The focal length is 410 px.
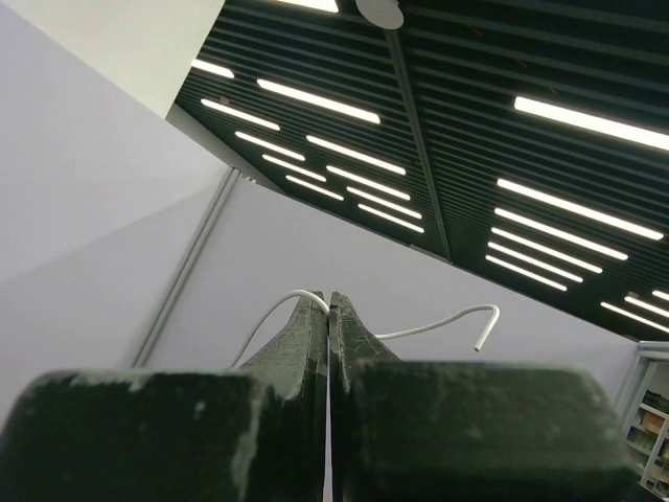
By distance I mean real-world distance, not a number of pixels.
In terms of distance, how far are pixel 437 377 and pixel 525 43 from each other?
2.10 meters

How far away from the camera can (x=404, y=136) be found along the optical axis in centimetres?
314.0

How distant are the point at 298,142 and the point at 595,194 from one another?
272.1 centimetres

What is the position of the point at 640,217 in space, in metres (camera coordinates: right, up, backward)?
(2.016, 0.240, -2.685)

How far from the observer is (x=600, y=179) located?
2474 millimetres

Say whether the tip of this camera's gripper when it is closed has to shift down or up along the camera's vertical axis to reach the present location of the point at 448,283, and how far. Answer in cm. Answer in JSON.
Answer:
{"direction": "down", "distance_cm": 4.8}

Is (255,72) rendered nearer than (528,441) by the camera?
No

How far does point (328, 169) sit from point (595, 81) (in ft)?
9.96

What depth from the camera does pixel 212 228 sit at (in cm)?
107.1

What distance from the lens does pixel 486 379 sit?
0.03 metres

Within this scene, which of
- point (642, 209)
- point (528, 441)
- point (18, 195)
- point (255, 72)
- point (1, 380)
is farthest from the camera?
point (255, 72)

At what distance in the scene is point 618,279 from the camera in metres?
3.81

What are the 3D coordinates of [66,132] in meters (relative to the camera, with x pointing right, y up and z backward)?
(-0.450, 0.202, -0.678)

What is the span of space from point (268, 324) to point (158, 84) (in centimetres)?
60.0

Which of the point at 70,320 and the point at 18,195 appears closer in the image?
the point at 18,195

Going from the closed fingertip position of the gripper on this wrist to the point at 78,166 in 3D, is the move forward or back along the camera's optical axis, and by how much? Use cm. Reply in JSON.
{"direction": "forward", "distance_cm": 57.0}

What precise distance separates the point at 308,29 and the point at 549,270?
342.0 centimetres

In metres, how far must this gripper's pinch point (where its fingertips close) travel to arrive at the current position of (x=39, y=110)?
0.71

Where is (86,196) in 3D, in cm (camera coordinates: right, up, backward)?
(-46.3, 10.6, -75.6)

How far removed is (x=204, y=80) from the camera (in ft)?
12.64

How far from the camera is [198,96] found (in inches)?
169.96

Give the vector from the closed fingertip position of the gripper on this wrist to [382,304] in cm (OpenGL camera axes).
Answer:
(10.7, -9.6, -76.5)

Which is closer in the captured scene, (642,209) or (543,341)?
(543,341)

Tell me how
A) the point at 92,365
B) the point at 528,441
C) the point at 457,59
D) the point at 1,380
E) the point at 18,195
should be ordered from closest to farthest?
the point at 528,441, the point at 18,195, the point at 1,380, the point at 92,365, the point at 457,59

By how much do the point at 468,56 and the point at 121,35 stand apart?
5.563 feet

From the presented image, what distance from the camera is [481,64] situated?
197.4 centimetres

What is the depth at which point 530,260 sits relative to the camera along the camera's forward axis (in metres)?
4.30
